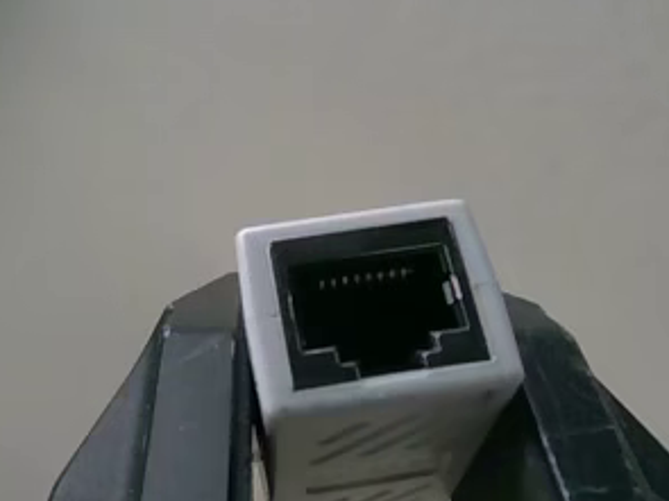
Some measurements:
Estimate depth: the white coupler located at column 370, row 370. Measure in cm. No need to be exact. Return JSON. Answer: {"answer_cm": 7}
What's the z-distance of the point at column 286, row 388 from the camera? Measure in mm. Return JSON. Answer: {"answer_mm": 69}
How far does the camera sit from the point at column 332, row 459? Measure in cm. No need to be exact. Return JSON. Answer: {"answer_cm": 8}
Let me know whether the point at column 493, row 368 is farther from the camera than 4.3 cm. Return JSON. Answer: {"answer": true}
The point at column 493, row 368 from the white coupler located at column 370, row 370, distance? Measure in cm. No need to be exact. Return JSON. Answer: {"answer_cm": 1}
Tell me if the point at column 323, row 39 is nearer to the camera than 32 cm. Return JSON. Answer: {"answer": true}
